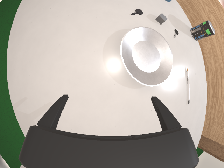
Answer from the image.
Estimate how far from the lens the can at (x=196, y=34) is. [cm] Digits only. 21.7
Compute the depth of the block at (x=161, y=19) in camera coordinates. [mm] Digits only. 196
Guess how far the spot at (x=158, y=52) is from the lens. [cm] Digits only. 21.2
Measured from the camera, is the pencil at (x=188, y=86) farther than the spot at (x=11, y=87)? Yep.
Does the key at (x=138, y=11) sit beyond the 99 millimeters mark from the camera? Yep.
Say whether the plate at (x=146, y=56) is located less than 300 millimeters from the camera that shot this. Yep.
